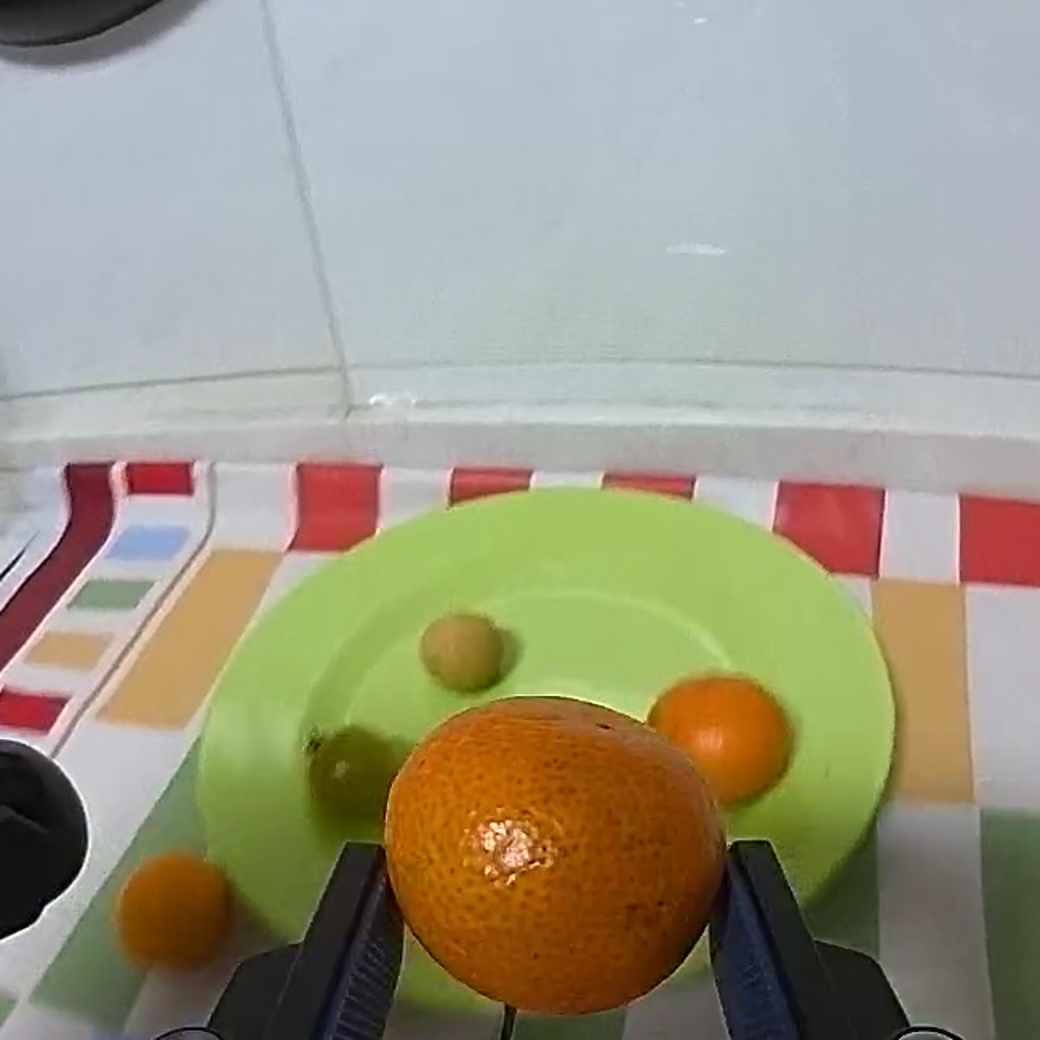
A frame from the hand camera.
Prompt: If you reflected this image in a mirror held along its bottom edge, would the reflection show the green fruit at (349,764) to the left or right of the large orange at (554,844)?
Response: Left.

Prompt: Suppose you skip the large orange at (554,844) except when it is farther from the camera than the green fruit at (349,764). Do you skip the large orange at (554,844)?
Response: Yes.

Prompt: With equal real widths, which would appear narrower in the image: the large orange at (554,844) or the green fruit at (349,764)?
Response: The green fruit.

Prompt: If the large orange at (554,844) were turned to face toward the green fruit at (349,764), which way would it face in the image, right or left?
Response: Left.

